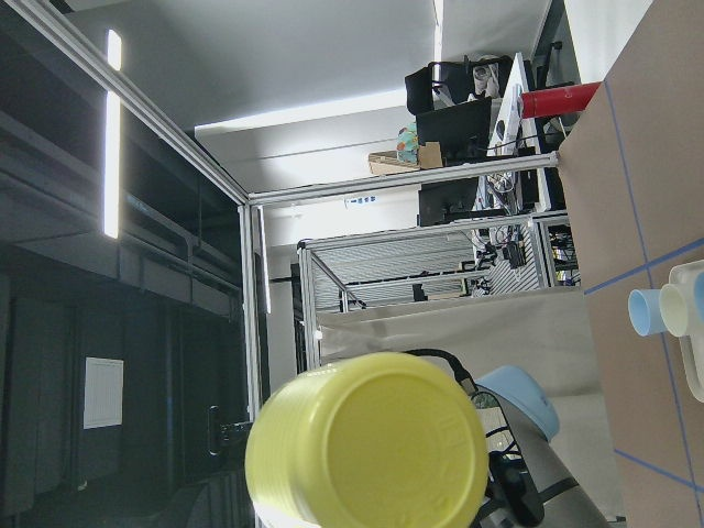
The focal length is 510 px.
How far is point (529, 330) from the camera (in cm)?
189.6
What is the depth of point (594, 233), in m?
1.22
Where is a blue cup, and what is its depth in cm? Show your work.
Pixel: (644, 301)
Edges: (642, 289), (650, 335)
Apparent size = √((650 - 642)² + (335 - 289)²) = 47 px
Actual size ≈ 7.3 cm
Distance = focal length · actual size / apparent size = 510 · 7.3 / 47 = 79.2 cm
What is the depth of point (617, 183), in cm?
105.3
